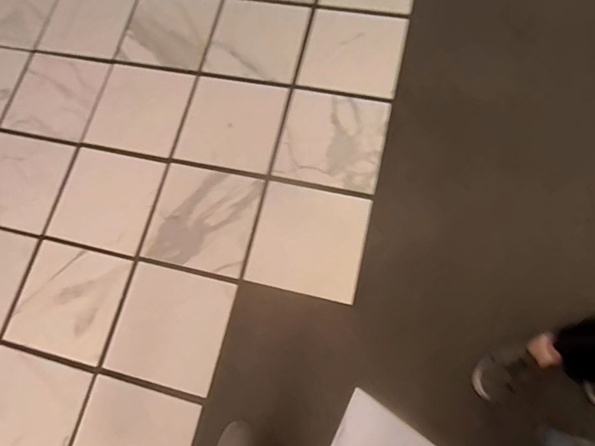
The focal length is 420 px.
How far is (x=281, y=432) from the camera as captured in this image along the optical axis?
1060mm

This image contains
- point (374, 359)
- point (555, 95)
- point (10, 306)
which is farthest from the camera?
point (555, 95)

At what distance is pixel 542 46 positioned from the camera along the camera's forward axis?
1.484 meters

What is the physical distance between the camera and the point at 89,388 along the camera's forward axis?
3.727ft

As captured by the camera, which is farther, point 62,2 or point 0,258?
point 62,2

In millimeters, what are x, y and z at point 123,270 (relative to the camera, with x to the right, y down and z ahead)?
(-513, 140, 1201)

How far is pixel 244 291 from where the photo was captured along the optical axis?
3.795 feet

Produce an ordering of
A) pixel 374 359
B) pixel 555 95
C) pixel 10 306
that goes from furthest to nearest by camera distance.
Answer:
1. pixel 555 95
2. pixel 10 306
3. pixel 374 359

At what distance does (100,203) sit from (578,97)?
63.28 inches

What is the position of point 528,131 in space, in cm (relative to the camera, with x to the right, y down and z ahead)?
(77.5, -30.7, 144.6)

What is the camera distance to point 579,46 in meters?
1.453

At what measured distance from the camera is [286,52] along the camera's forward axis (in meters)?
1.409

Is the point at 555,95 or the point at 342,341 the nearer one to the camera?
the point at 342,341

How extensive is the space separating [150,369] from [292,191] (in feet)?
2.122

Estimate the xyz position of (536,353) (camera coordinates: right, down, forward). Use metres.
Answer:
(0.552, 0.304, 0.997)

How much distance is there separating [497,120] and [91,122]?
54.82 inches

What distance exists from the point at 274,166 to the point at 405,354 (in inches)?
25.47

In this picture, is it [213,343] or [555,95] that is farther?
[555,95]

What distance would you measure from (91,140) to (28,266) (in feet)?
1.536

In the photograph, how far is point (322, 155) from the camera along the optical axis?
1.259 meters

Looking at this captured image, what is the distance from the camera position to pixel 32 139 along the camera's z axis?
137.1 centimetres

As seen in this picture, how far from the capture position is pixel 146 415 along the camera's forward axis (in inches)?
43.60

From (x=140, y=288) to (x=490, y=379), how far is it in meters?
0.932
